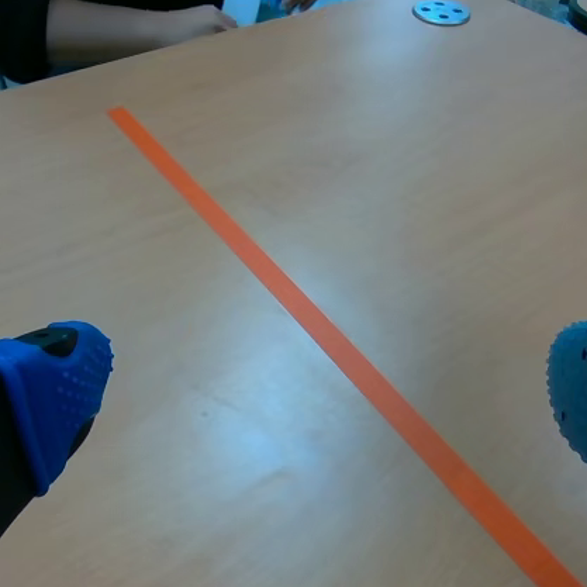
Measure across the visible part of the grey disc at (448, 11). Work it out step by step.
Real size: about 7.8 cm
Endpoints: (413, 11), (469, 11)
Apparent size = 469 - 413 = 56 px
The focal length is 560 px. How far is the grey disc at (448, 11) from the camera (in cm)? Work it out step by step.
Distance = focal length * real size / apparent size = 560 * 7.8 / 56 = 78.0 cm
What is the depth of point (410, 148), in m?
0.537
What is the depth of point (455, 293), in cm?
41.7
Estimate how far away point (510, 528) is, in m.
0.306
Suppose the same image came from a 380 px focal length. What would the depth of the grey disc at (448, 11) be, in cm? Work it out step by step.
Distance = focal length * real size / apparent size = 380 * 7.8 / 56 = 52.9 cm
